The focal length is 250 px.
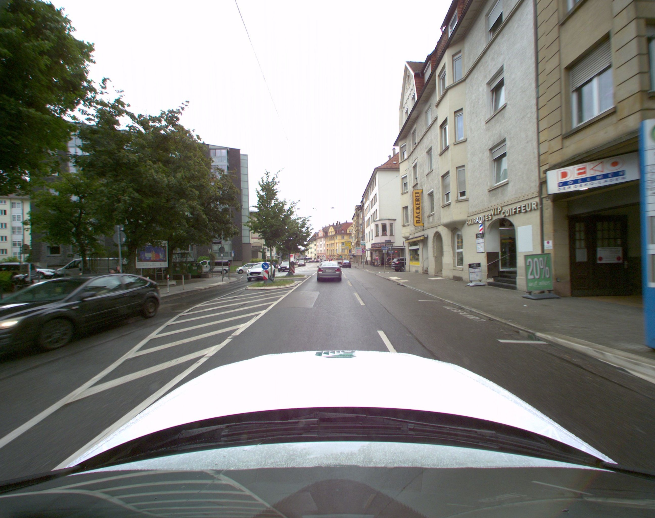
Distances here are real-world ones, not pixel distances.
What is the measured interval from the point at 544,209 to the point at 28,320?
14.3m

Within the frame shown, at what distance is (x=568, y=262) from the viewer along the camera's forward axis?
844 centimetres

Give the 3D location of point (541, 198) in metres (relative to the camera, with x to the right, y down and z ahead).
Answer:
(7.58, -2.12, 8.89)

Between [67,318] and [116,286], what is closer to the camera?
[67,318]

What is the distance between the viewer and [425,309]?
741cm

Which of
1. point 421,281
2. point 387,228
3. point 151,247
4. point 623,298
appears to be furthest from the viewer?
point 387,228

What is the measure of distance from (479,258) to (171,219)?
21992 mm

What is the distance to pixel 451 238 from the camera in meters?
15.7

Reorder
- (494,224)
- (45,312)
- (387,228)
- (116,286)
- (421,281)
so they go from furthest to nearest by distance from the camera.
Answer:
(387,228) > (421,281) > (494,224) > (116,286) > (45,312)

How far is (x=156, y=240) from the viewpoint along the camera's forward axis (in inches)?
622

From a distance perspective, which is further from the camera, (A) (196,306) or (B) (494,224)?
(B) (494,224)

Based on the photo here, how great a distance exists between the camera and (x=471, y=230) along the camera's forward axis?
13.3m

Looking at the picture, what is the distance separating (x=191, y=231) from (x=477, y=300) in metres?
19.0

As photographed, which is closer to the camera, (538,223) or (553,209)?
(553,209)

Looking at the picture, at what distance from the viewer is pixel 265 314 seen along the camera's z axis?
687 cm

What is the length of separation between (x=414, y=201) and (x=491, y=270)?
32.2 feet

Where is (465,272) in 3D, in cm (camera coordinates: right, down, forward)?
(764, 82, 1406)

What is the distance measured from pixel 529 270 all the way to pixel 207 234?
25.2 metres

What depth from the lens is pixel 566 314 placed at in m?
6.26

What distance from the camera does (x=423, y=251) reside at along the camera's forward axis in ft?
68.5

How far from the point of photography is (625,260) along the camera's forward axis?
8.32m

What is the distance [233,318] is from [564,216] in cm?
1121

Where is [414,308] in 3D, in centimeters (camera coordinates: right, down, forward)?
(252, 154, 754)
